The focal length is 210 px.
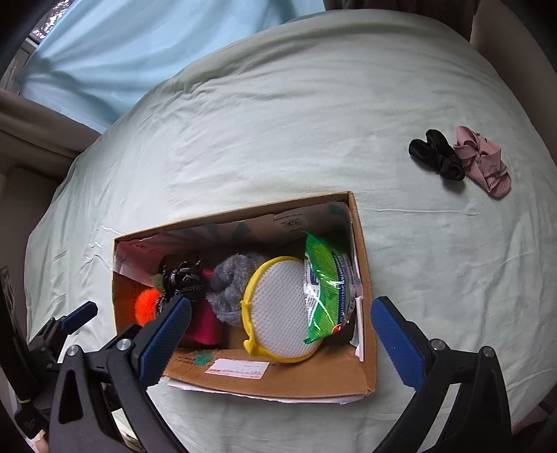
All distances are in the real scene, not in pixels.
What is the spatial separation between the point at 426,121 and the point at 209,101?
405 millimetres

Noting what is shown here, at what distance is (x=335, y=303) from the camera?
17.5cm

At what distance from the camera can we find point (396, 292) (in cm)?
20.8

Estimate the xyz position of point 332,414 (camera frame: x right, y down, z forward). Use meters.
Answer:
(0.070, 0.223, 0.192)

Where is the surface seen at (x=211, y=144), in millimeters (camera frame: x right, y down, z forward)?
(-115, -160, 333)

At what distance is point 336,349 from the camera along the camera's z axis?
19.7cm

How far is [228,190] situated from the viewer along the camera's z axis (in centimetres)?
30.0

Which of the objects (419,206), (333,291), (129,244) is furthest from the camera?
(129,244)

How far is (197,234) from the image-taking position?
0.221 meters

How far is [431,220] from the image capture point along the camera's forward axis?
20.7 centimetres

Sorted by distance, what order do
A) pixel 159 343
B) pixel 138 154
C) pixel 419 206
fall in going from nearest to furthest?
pixel 159 343 < pixel 419 206 < pixel 138 154

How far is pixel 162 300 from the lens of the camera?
0.218 meters

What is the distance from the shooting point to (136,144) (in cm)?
43.1

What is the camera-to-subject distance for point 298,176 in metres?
0.271

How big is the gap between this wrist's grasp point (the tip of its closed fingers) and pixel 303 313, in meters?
0.073

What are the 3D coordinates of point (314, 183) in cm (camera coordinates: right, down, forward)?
(4.7, -6.7, 26.2)

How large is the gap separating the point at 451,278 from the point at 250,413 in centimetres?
31.4

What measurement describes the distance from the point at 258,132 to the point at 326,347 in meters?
0.310

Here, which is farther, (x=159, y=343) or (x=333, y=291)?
(x=333, y=291)

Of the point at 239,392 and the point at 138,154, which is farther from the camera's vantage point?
the point at 138,154

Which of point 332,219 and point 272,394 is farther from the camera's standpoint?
point 332,219

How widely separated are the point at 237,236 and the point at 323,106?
0.236 metres

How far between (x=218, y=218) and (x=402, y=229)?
0.660 ft

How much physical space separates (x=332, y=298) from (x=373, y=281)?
0.074m

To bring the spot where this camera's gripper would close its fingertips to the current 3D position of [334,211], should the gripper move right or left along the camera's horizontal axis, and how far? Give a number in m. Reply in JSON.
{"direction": "right", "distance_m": 0.048}

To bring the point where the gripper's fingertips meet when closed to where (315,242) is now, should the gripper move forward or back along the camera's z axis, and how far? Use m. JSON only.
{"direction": "forward", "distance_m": 0.060}

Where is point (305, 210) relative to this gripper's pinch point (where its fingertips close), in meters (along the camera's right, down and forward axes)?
(0.022, -0.058, 0.048)
